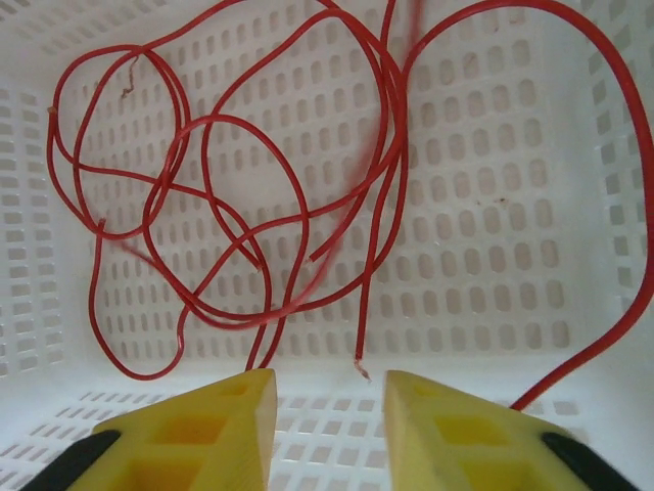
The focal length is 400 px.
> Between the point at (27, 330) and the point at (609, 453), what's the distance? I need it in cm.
Around 27.5 cm.
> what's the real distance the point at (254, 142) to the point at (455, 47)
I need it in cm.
Around 10.0 cm.
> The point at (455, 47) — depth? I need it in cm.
Around 16.3 cm.
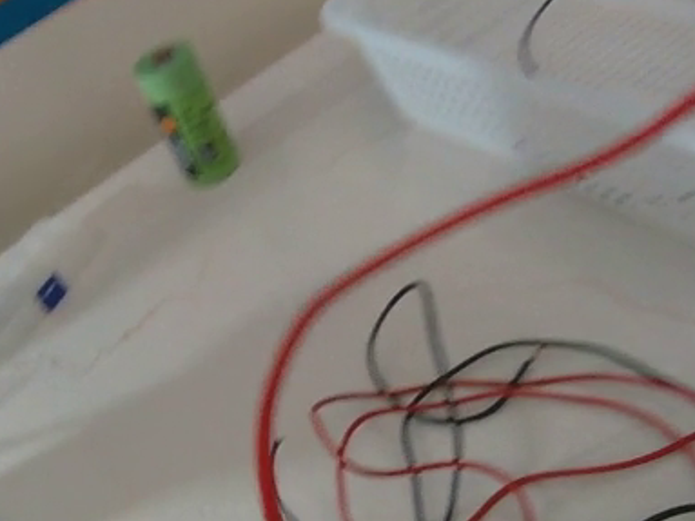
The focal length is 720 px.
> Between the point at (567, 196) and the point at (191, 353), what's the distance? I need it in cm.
Around 26.2 cm.
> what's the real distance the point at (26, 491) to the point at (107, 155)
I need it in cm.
Around 39.5 cm.
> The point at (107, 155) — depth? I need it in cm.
Around 71.5 cm.
